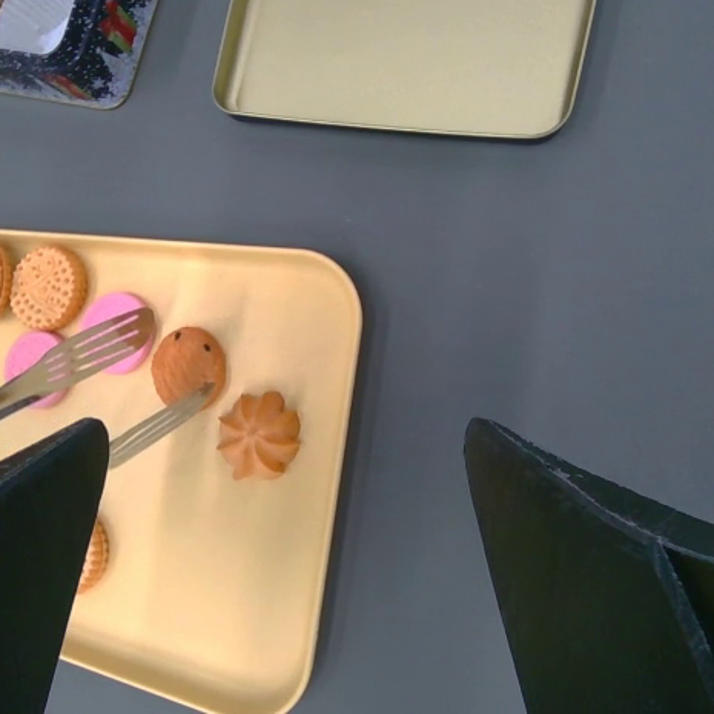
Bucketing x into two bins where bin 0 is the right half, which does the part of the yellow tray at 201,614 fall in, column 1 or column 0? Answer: Column 1.
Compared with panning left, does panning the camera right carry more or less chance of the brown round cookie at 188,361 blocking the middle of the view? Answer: Less.
